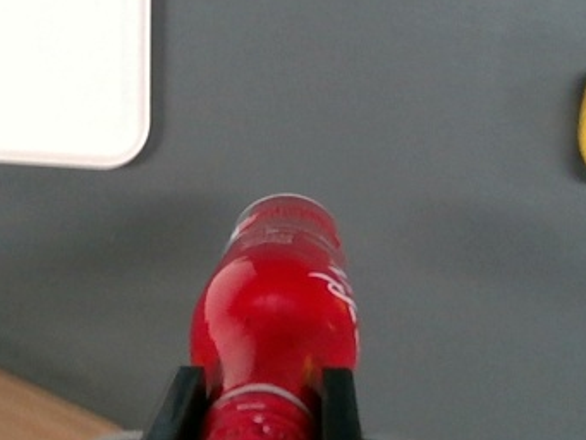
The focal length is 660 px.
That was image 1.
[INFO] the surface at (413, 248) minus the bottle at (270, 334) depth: 33 centimetres
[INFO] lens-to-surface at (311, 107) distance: 47 centimetres
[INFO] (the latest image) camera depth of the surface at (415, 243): 50 centimetres
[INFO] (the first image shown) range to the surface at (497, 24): 45 centimetres
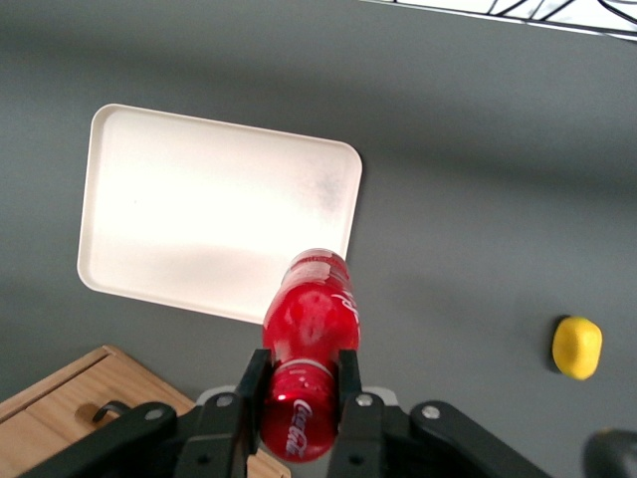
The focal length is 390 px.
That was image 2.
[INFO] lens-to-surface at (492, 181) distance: 51 centimetres
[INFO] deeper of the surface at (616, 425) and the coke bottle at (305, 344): the surface at (616, 425)
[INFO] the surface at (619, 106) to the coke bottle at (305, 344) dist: 56 centimetres
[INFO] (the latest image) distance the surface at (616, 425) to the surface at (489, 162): 42 centimetres
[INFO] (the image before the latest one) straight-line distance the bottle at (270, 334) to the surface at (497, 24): 36 centimetres
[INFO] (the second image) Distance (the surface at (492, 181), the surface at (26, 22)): 68 centimetres
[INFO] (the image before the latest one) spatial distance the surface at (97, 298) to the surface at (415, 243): 25 centimetres
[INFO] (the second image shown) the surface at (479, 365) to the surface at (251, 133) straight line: 46 centimetres
